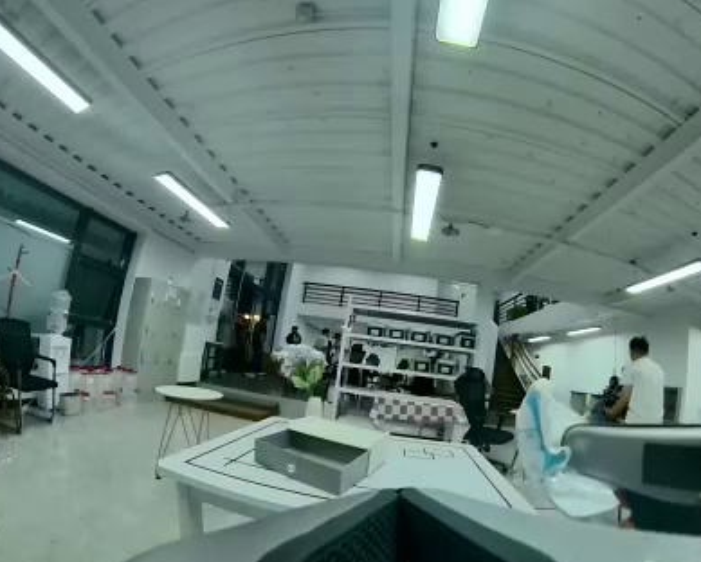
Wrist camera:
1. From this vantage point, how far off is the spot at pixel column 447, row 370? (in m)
3.353
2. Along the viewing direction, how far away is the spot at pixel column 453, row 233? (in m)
2.680
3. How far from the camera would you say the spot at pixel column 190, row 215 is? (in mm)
3433
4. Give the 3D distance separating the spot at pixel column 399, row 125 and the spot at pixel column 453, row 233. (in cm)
127.7
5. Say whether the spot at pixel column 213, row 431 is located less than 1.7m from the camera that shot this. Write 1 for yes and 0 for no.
0
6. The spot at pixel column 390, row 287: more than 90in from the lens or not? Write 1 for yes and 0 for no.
1
